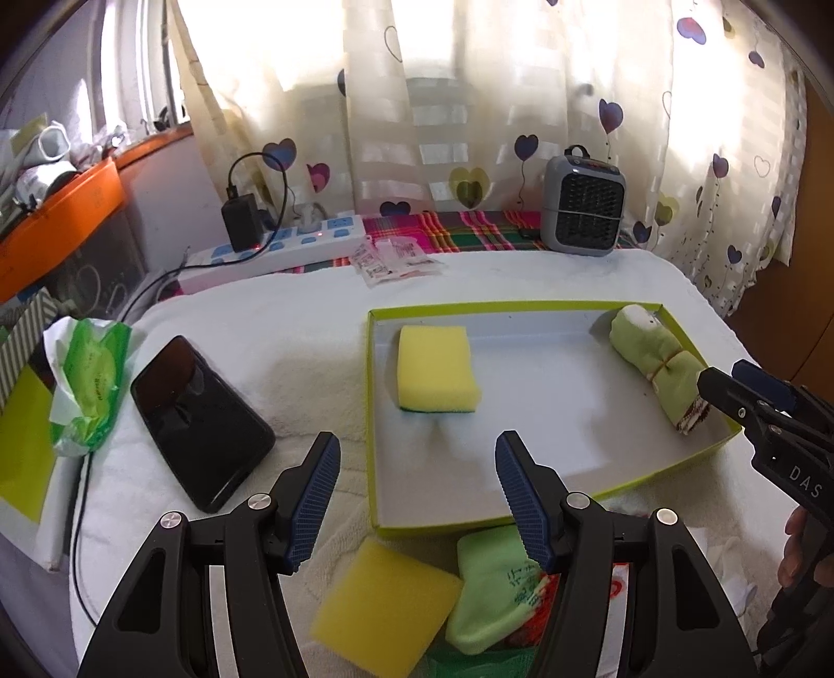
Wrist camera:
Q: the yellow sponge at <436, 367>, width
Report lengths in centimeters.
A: 5 centimeters or so.
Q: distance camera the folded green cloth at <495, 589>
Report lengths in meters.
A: Maybe 0.11 meters.
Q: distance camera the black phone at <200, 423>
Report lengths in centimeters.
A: Around 18 centimeters.
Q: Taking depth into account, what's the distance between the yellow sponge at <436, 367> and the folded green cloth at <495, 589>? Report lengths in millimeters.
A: The distance is about 128 millimeters.
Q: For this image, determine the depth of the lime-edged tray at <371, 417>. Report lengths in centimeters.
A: Approximately 18 centimeters.
